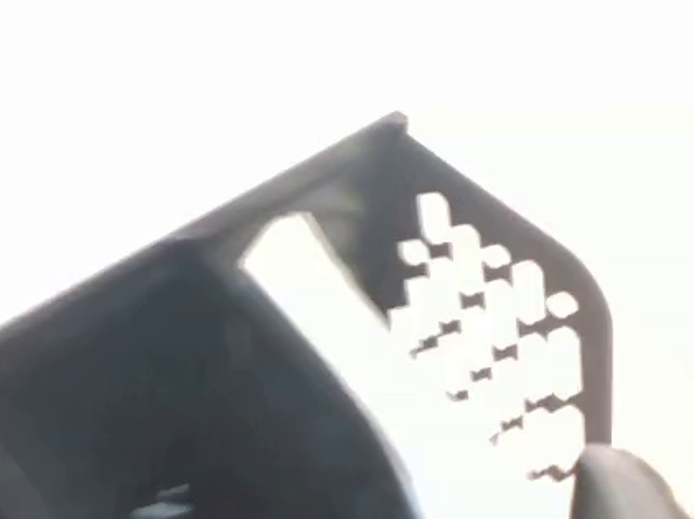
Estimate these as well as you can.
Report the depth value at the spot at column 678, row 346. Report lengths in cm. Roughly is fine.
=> Approx. 63 centimetres.
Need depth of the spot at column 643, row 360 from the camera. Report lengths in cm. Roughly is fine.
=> Approx. 62 centimetres.
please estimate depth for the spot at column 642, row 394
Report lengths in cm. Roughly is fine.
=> Approx. 61 centimetres.
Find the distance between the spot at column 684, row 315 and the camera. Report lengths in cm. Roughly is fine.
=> Approx. 65 centimetres.
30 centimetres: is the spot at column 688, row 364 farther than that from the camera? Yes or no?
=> Yes.
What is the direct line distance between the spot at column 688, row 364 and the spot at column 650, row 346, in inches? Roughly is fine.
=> Approx. 1 inch.
